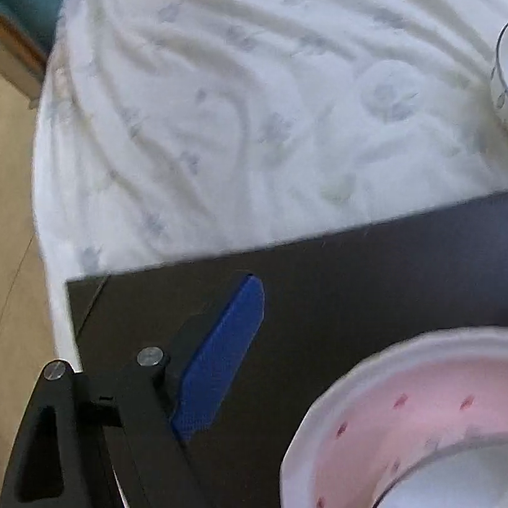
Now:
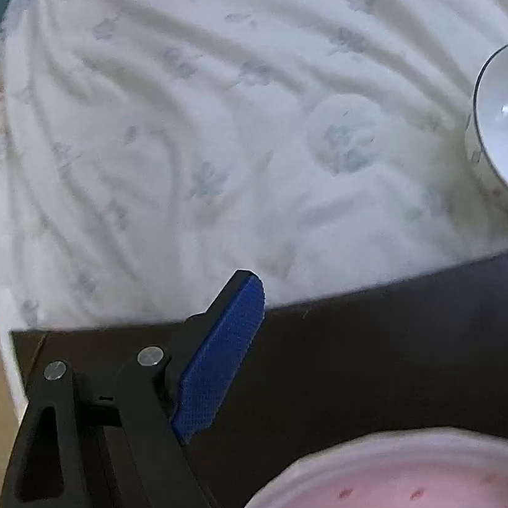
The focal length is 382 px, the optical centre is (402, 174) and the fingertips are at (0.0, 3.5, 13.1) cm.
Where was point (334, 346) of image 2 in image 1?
[388, 263]
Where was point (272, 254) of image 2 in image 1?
[334, 187]
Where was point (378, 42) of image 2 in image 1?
[414, 20]
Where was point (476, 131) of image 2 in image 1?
[500, 78]
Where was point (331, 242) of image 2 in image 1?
[383, 175]
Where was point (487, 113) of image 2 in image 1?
out of view
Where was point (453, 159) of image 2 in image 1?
[482, 109]
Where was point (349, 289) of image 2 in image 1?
[400, 213]
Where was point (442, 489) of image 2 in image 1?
[487, 382]
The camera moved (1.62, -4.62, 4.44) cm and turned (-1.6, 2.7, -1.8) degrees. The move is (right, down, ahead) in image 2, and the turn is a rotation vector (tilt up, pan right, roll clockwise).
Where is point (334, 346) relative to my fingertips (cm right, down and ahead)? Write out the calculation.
Same point in image 1: (388, 263)
Lens distortion: too large to triangulate
Depth ≈ 19.6 cm
Right of the camera ≈ -3.8 cm
Down from the camera ≈ 9.6 cm
From the fingertips = (right, down, depth) - fingertips = (-3.8, 9.6, 19.6) - (0.0, 3.5, 13.1) = (-3.8, 6.1, 6.5) cm
If I closed now, would that point be between the fingertips? no
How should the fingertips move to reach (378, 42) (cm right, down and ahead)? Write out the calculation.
Same point in image 1: (414, 20)
Lens distortion: too large to triangulate
Depth ≈ 25.6 cm
Right of the camera ≈ -1.6 cm
Down from the camera ≈ -9.3 cm
From the fingertips = (right, down, depth) - fingertips = (-1.6, -9.3, 25.6) - (0.0, 3.5, 13.1) = (-1.6, -12.8, 12.5) cm
If I closed now, would that point be between the fingertips? no
